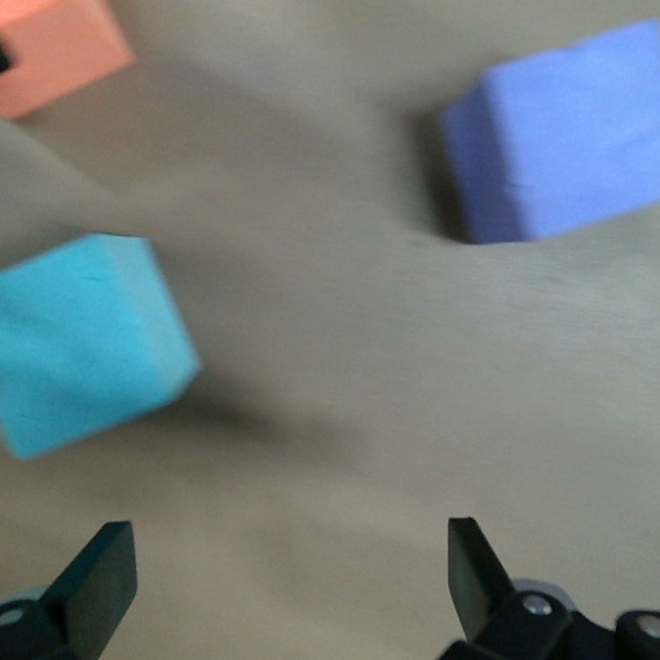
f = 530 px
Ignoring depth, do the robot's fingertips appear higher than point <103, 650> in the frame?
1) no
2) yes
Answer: 2) yes
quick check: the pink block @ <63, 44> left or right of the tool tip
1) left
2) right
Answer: 1) left
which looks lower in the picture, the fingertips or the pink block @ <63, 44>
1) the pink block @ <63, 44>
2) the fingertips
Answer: 2) the fingertips
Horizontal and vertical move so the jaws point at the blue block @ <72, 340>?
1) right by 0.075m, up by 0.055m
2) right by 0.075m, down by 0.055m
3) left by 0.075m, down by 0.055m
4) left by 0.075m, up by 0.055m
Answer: 4) left by 0.075m, up by 0.055m
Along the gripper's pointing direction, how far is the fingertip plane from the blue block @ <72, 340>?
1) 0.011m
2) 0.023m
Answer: 2) 0.023m
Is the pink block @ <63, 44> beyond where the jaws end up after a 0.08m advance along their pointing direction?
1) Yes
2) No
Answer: 2) No
